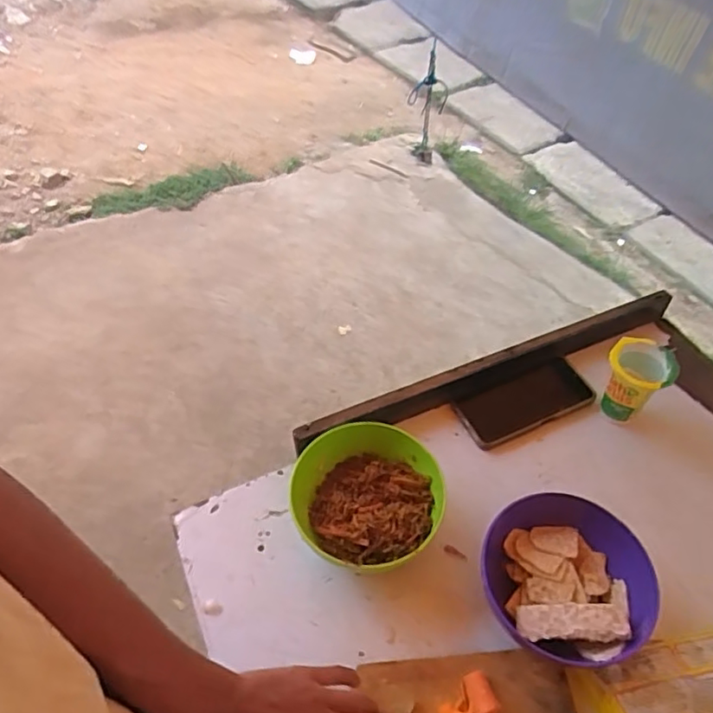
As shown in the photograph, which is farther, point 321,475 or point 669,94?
point 669,94

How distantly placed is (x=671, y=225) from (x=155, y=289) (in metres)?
2.158

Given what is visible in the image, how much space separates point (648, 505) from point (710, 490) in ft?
0.253

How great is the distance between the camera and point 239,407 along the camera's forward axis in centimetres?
168.5

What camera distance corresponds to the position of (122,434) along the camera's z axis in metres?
1.604

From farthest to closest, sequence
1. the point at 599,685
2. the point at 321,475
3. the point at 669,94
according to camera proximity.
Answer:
the point at 669,94 → the point at 321,475 → the point at 599,685

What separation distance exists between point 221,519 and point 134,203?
1.959 metres

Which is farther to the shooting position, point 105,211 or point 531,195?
point 531,195

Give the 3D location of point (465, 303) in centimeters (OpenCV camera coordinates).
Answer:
(37.4, -18.3, 203.1)

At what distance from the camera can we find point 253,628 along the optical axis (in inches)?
22.46

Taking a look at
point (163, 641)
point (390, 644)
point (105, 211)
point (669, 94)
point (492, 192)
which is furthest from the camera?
point (492, 192)

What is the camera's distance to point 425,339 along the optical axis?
1925mm

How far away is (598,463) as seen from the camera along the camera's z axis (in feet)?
2.254

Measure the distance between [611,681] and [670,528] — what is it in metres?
0.212

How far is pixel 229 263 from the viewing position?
204.3 cm

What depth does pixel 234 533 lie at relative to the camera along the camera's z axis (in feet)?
2.052

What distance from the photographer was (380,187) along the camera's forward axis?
7.793ft

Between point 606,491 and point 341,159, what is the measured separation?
219.0cm

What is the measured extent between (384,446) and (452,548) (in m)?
0.127

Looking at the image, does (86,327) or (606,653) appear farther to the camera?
(86,327)

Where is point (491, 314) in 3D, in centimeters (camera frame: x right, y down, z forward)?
(46.8, -14.5, 203.5)

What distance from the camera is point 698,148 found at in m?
0.998

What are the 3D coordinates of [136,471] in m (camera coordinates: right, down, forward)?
(-0.574, 0.299, 1.538)
